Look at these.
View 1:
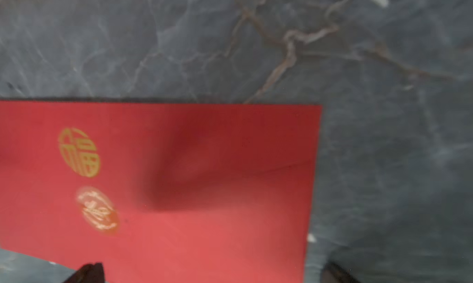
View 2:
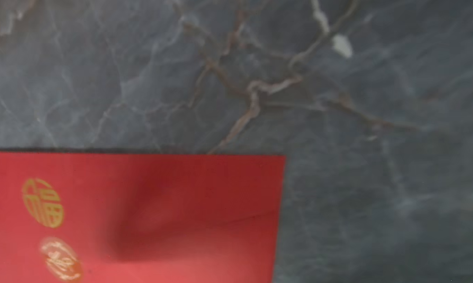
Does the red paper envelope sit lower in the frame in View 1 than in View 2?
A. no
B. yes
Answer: A
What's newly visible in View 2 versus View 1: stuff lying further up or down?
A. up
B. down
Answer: A
